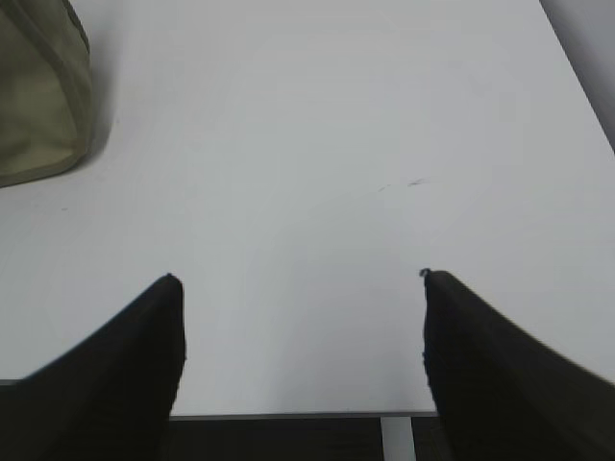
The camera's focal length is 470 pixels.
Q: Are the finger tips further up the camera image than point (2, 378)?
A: Yep
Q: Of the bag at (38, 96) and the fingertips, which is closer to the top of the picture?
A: The bag at (38, 96)
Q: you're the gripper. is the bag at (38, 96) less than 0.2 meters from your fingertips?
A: Nope
